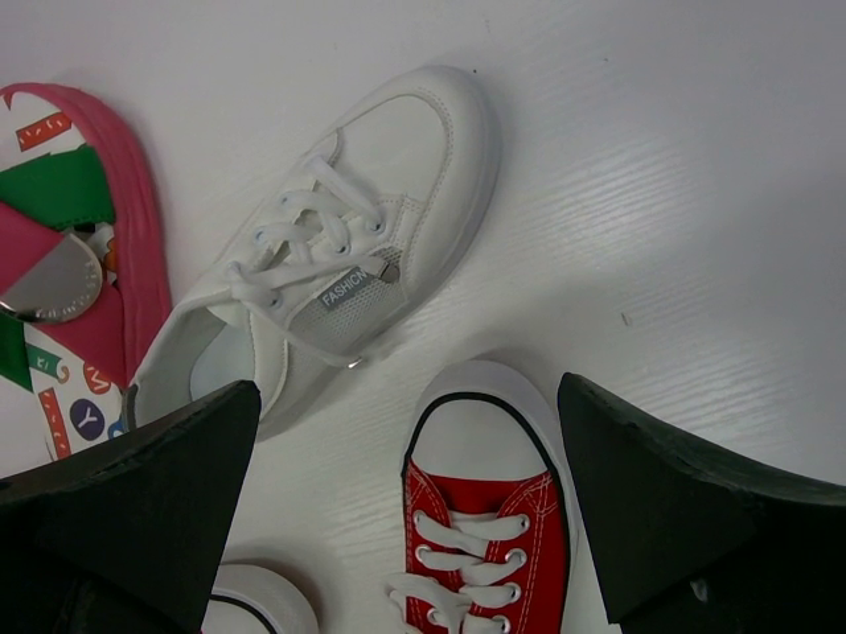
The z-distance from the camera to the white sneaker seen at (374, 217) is 23.6 cm.
